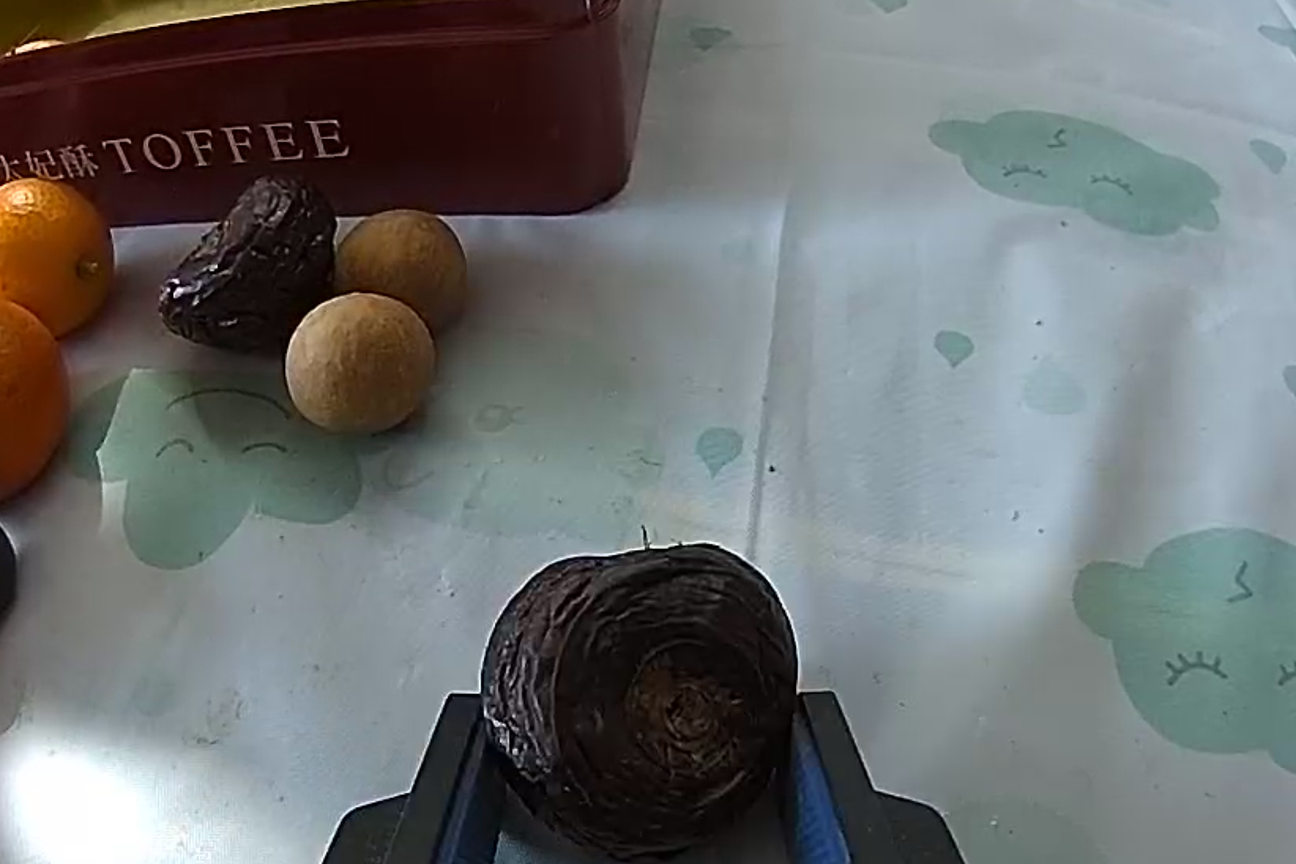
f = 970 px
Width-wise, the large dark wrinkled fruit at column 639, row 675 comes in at 3.7 centimeters.
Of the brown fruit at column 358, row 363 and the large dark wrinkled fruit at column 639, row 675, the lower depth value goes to the large dark wrinkled fruit.
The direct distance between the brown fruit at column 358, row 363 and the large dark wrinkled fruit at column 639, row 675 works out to 7.3 centimeters.
